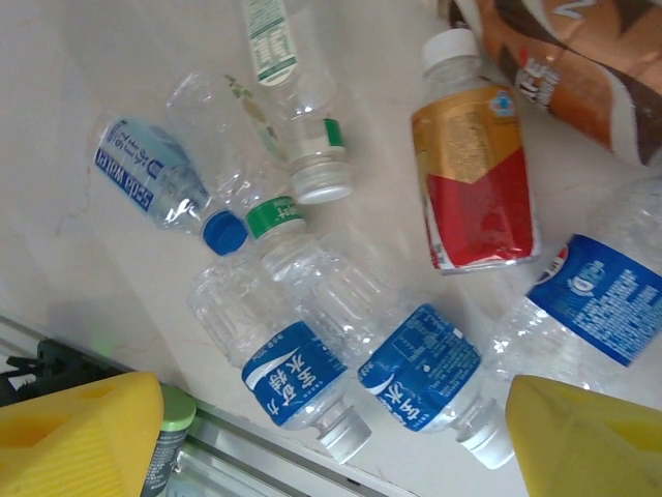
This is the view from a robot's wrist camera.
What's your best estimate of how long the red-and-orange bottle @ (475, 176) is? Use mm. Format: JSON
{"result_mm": 133}
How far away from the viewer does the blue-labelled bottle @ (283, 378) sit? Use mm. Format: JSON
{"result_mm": 258}
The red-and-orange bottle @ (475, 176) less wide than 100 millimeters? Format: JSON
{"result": true}
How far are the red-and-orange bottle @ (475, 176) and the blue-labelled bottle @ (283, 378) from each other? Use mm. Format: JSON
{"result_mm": 165}
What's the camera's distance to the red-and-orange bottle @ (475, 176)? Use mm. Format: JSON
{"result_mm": 204}
